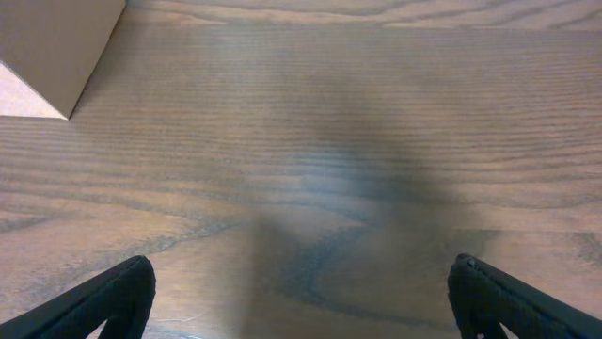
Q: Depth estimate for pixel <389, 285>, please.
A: Approx. 16.8 cm
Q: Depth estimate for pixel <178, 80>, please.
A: Approx. 23.7 cm
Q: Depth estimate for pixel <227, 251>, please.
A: Approx. 17.7 cm
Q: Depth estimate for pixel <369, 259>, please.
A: Approx. 17.5 cm
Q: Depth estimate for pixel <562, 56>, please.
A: Approx. 24.7 cm
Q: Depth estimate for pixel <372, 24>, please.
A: Approx. 26.6 cm
